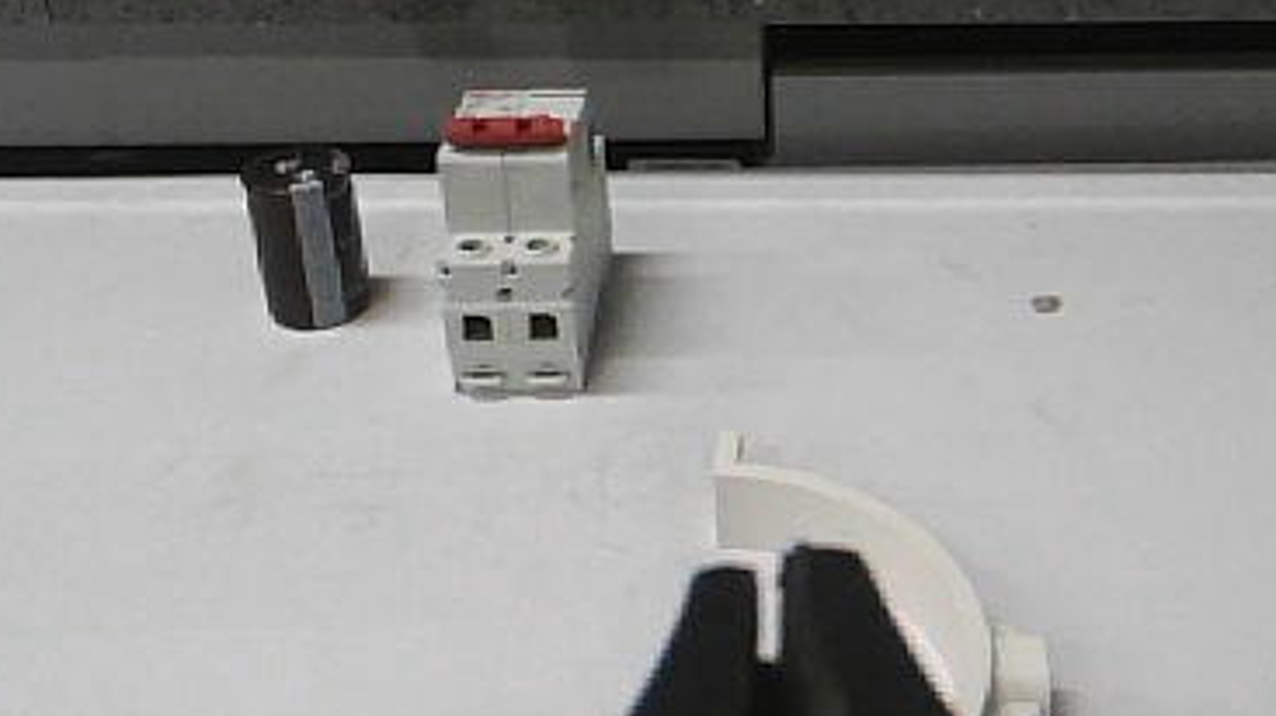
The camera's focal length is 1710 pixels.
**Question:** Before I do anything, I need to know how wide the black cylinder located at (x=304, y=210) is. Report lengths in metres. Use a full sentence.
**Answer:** The estimated width of the black cylinder located at (x=304, y=210) is 0.028 m.

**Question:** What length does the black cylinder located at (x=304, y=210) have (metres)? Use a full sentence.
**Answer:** In real life, the black cylinder located at (x=304, y=210) is about 0.051 m long.

